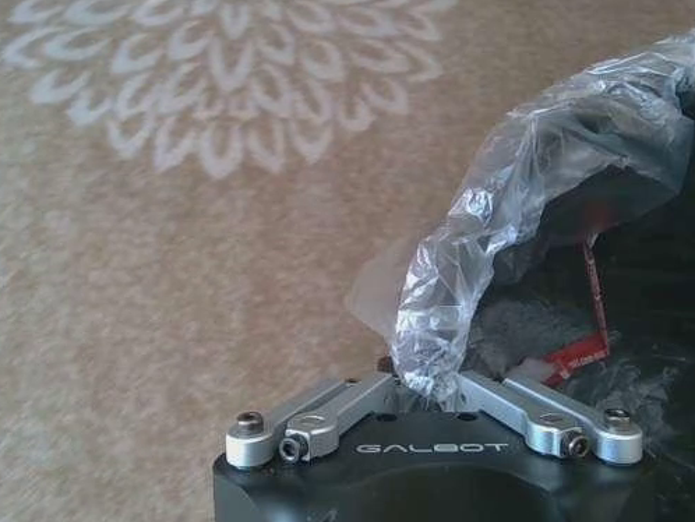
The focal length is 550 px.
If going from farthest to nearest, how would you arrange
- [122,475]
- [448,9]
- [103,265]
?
1. [448,9]
2. [103,265]
3. [122,475]

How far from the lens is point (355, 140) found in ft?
1.684

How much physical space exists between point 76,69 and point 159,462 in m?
0.362

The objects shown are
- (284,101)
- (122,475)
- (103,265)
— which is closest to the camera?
(122,475)

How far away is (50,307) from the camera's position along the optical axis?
1.493 ft

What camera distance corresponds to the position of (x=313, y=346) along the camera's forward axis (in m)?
0.455

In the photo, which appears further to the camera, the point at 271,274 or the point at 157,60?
the point at 157,60

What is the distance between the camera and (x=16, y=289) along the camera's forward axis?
0.458 m

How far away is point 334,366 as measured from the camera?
0.451 metres

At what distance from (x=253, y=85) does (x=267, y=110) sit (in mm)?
31

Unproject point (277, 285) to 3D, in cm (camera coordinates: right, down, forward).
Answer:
(-5.8, 2.0, 46.9)

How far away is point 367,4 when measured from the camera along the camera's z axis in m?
0.562

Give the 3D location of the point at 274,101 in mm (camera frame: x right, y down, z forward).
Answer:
(-69, -152, 522)

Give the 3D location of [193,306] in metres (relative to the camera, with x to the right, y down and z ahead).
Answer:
(-0.125, 0.037, 0.461)

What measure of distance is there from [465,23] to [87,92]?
37.9cm

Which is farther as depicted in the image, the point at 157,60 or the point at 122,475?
the point at 157,60

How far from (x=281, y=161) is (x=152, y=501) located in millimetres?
292

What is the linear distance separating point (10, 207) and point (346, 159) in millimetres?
288

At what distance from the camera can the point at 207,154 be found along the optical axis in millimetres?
502

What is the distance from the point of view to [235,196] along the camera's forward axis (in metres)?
0.491

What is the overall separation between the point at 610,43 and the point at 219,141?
0.423 metres

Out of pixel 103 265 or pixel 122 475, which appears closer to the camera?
pixel 122 475

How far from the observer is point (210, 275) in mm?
469
